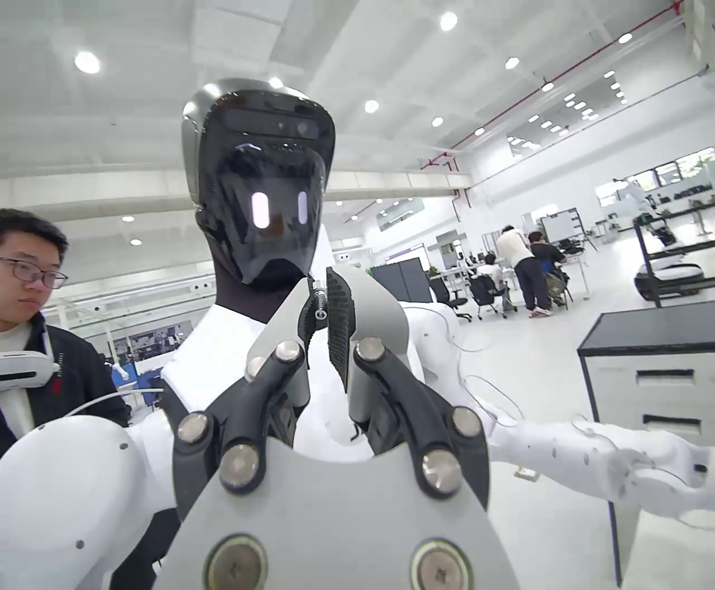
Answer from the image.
Operator: What's the spatial distance between the surface at (x=554, y=153) and the surface at (x=484, y=38)? Roughly is fine.
Robot: 312cm
Operator: For the log: distance between the surface at (x=526, y=555) and the surface at (x=91, y=313)? Roughly is fine.
Robot: 722cm
Operator: If you measured from the camera, would the surface at (x=617, y=75) or the surface at (x=526, y=555) be closer?
Robot: the surface at (x=526, y=555)
Operator: Quick check: how far is the surface at (x=617, y=75) from the surface at (x=375, y=67)? Roughly is fine.
Robot: 504cm
Operator: Give me the depth of the surface at (x=471, y=69). Roughly is fine.
Robot: 423cm
Operator: Find the distance between the surface at (x=554, y=153) and the camera. Roughly is fine.
Robot: 546cm
